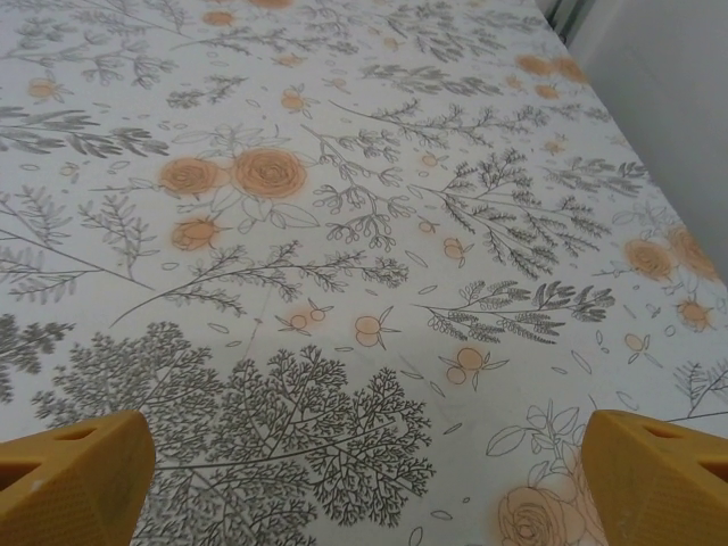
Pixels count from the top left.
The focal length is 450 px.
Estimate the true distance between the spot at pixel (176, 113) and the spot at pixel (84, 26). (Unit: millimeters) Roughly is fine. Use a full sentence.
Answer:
A straight line from the spot at pixel (176, 113) to the spot at pixel (84, 26) would be 105 millimeters long.
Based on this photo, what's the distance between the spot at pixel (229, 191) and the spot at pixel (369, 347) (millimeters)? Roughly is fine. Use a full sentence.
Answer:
The estimated distance from the spot at pixel (369, 347) to the spot at pixel (229, 191) is 109 millimeters.
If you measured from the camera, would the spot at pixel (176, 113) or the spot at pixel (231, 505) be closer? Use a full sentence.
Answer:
Of the spot at pixel (176, 113) and the spot at pixel (231, 505), the one in front from the camera's view is the spot at pixel (231, 505).
